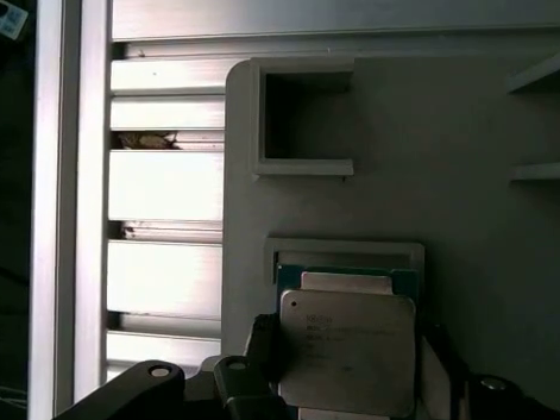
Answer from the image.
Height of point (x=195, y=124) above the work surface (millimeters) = 0
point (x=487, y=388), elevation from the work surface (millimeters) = 89
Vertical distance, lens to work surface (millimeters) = 195
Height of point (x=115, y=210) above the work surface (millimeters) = 0
